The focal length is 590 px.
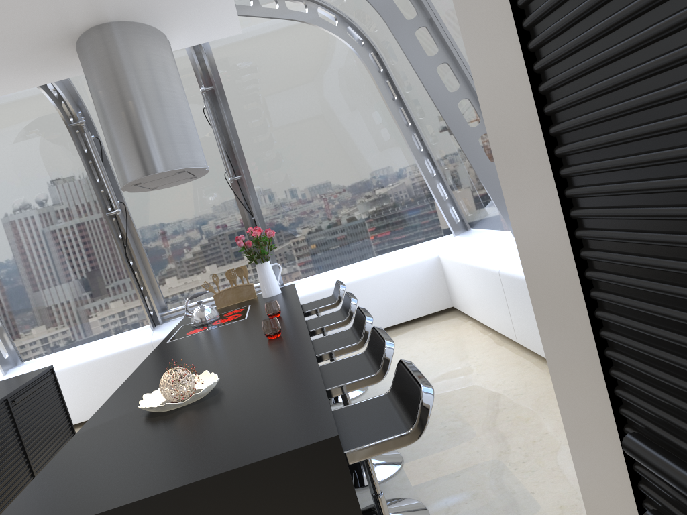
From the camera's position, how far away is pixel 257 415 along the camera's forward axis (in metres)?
1.96

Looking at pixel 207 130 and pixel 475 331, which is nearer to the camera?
pixel 475 331

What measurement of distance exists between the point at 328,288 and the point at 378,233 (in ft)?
3.02

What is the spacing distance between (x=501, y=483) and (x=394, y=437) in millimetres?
1254

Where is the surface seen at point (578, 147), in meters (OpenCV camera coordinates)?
(0.31, -0.15, 0.79)

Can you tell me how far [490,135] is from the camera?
3.63 feet

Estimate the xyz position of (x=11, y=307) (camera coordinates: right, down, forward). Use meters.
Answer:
(-3.41, 0.51, 6.11)

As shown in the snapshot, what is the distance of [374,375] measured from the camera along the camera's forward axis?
7.92 feet

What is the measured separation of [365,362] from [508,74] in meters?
1.84

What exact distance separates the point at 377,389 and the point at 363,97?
3054mm

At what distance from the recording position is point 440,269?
6229mm

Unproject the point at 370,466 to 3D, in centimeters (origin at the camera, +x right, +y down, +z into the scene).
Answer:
(9, 69, 196)

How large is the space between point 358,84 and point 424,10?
1.81m

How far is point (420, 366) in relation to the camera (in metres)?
4.78

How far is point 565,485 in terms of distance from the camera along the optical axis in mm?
2589

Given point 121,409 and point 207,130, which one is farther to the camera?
point 207,130

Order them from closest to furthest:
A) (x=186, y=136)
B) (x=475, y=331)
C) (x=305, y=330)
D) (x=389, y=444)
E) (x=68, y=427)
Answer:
1. (x=389, y=444)
2. (x=305, y=330)
3. (x=186, y=136)
4. (x=68, y=427)
5. (x=475, y=331)

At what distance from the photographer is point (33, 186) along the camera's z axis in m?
5.76

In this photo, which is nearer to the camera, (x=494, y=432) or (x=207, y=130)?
(x=494, y=432)

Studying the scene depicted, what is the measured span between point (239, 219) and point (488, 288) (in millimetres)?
2755

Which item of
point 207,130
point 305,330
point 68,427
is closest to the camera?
point 305,330

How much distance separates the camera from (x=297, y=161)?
6.15 m

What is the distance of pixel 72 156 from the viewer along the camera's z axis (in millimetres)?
5735
